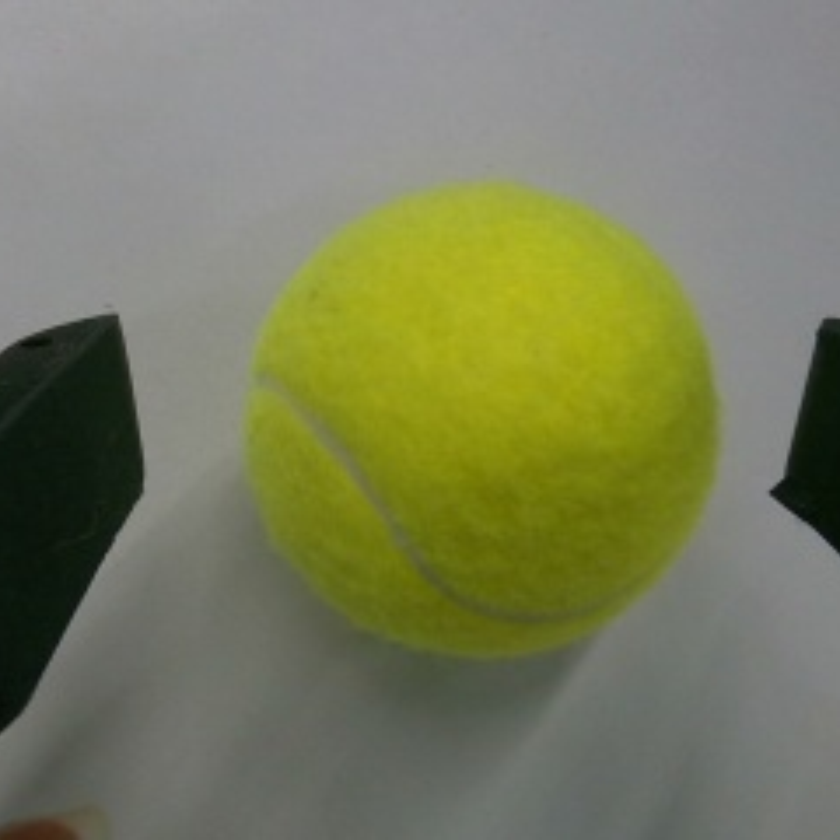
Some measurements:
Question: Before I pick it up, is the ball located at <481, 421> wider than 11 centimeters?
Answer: No.

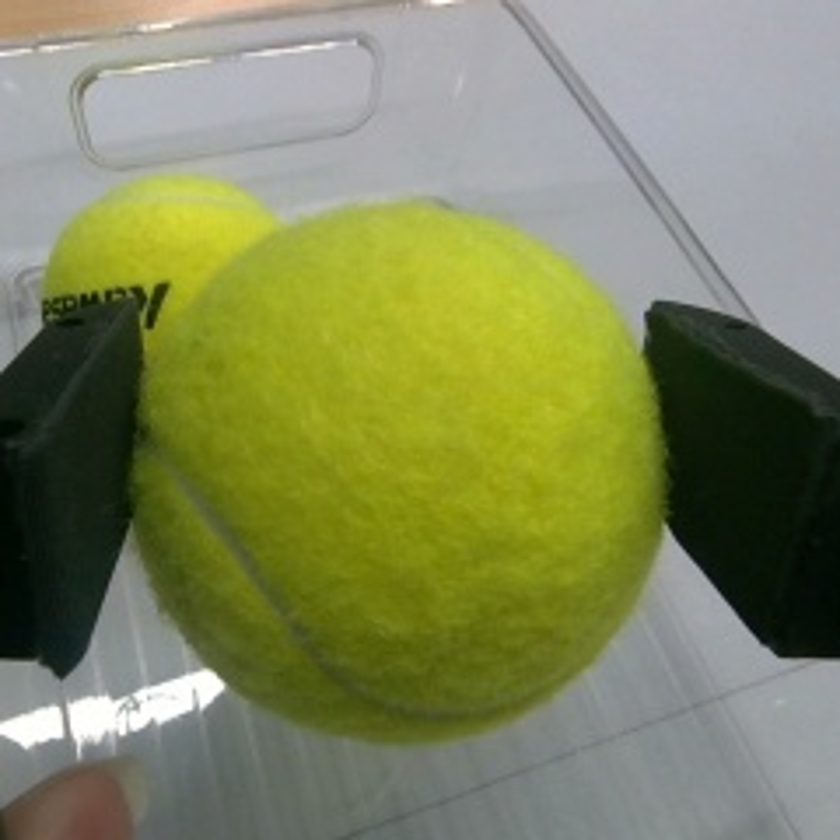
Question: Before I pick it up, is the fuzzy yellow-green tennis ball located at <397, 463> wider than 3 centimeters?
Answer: Yes.

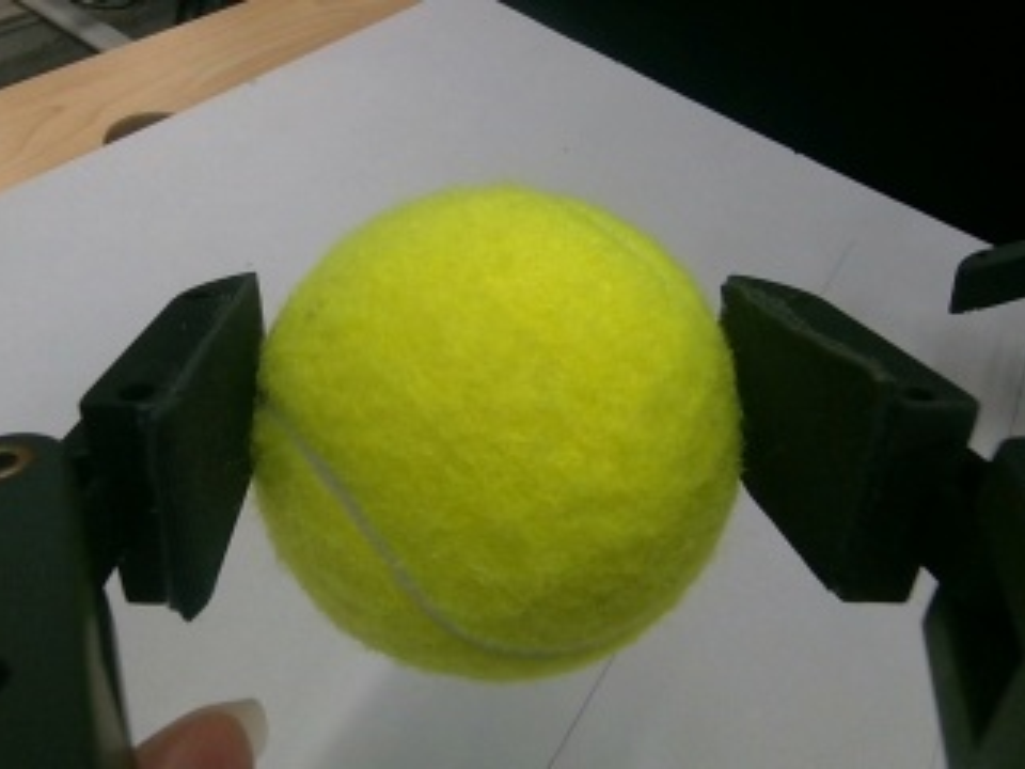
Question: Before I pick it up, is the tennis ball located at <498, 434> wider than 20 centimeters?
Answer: No.

